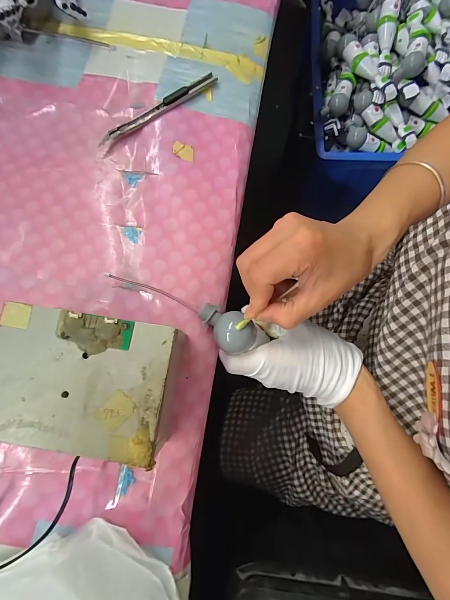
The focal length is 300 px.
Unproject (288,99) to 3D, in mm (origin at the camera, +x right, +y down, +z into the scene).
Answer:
(190, -595, 881)

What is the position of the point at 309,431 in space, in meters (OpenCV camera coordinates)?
(0.124, 0.193, 0.435)

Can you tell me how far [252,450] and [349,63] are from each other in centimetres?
70.0

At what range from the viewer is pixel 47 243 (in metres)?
0.28

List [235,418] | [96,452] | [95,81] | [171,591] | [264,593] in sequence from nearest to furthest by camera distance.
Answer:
[96,452] < [171,591] < [264,593] < [95,81] < [235,418]

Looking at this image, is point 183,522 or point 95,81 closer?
point 183,522

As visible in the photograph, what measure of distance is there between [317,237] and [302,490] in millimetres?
385

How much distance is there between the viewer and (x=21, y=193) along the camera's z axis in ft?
0.93

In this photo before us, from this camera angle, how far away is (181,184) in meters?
0.29

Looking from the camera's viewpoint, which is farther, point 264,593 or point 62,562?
point 264,593

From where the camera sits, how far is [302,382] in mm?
263

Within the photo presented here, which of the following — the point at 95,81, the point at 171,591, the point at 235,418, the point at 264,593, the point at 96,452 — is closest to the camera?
the point at 96,452

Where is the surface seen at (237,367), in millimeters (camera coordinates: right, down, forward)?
(11, 59, 261)

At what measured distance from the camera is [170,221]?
280 mm

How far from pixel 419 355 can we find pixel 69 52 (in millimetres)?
456

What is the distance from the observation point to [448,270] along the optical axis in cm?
18.9

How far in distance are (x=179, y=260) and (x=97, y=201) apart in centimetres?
9.7

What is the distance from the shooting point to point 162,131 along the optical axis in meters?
0.29

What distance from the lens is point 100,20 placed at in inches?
12.96

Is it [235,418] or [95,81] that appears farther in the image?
[235,418]

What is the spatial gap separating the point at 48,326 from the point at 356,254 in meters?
0.23

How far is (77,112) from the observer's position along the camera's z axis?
30.1 centimetres

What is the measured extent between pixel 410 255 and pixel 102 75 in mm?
351
